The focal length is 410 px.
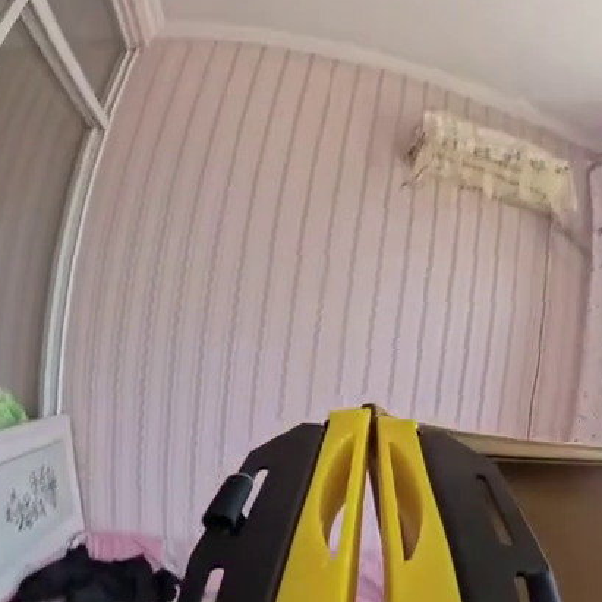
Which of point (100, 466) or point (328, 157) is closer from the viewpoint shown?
point (100, 466)

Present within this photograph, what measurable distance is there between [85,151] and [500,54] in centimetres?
199.9

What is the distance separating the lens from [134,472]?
1644 millimetres

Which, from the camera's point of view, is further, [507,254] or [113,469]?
[507,254]

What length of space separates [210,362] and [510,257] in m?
1.569

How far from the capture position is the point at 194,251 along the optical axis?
1.803m

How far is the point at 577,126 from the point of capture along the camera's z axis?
217.4 centimetres

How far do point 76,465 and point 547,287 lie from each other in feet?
8.181

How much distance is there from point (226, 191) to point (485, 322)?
1374 mm

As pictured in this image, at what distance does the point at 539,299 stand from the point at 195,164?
183.6cm

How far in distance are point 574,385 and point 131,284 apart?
7.663 ft

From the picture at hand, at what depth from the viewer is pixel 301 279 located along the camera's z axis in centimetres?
183.9

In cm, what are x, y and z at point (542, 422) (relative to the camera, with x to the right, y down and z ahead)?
(130.7, 61.3, 191.0)

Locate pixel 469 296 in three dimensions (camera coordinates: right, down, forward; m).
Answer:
(0.817, -0.046, 1.936)

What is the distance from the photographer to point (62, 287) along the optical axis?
1693 millimetres

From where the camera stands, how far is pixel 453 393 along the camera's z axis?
1.859 meters

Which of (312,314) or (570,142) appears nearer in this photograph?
(312,314)

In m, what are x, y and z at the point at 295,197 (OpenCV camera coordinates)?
(-0.035, -0.470, 1.888)

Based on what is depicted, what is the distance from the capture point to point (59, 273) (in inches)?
66.42

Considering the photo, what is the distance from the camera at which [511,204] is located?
2.040 metres

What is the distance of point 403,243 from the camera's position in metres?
1.924
